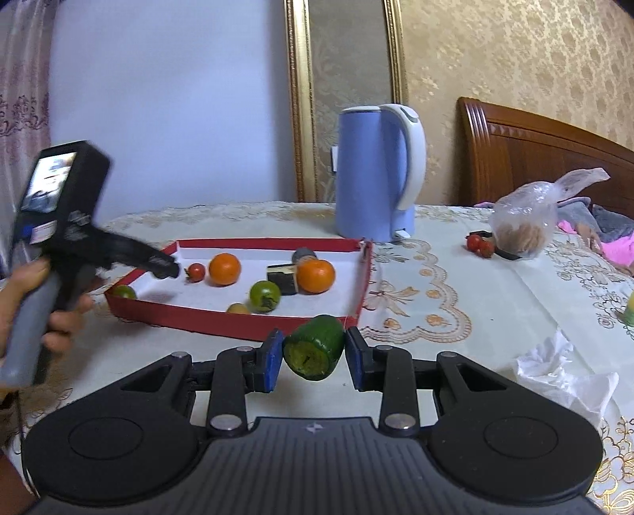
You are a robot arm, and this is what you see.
- Which is closer to the camera if you compare pixel (439, 100) and pixel (260, 285)?
= pixel (260, 285)
- Compare pixel (269, 21) with pixel (479, 382): which one is closer to the camera?
= pixel (479, 382)
- Where along the depth axis is pixel (209, 325), counting from the camera (cm)? Leave out the unit.
= 27.7
- what depth is pixel (251, 316) at
Measure in cm. Leave out the unit.
= 25.7
- What distance separates pixel (451, 384) from the camera (cm)? Leave out the unit.
= 7.0
- How far would I have to move to get from pixel (451, 384) to pixel (439, 100) in a straight line (cm)? Leave out the unit.
= 117.1
